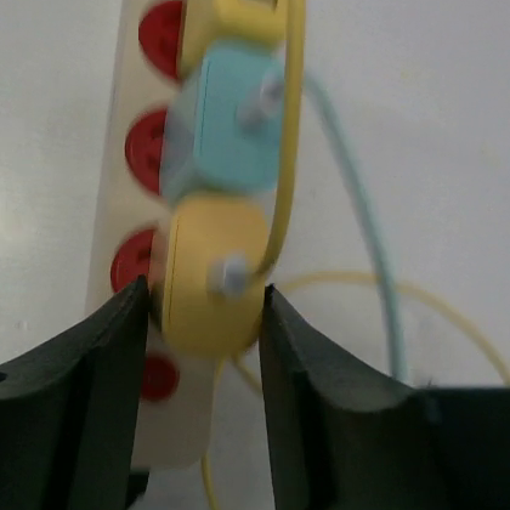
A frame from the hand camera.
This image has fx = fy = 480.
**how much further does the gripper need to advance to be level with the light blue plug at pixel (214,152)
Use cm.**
Roughly 1.7 centimeters

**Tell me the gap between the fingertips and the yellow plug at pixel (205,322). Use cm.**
Roughly 2.6 centimeters

